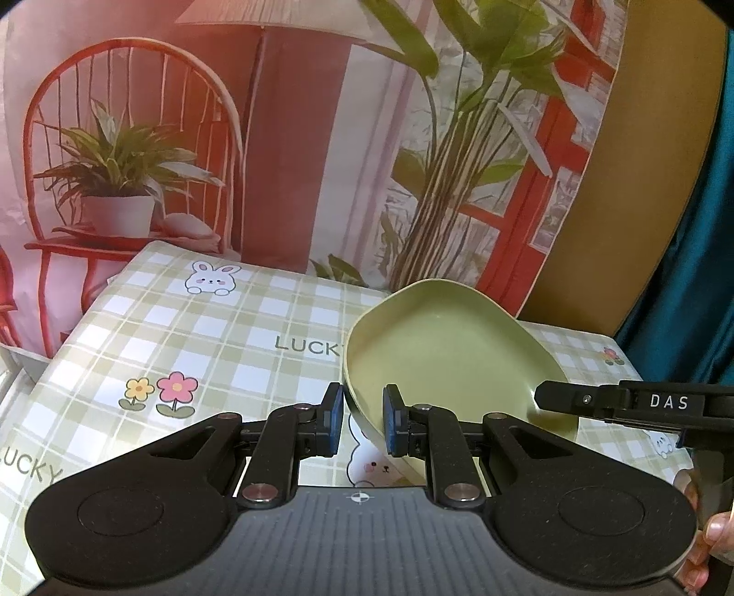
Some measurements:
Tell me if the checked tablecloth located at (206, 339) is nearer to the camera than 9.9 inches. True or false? False
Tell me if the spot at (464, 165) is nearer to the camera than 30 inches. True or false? True
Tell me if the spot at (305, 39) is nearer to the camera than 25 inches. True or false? True
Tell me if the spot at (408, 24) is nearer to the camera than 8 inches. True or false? False
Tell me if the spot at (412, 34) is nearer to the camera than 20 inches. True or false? True
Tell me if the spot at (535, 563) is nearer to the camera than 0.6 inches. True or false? False
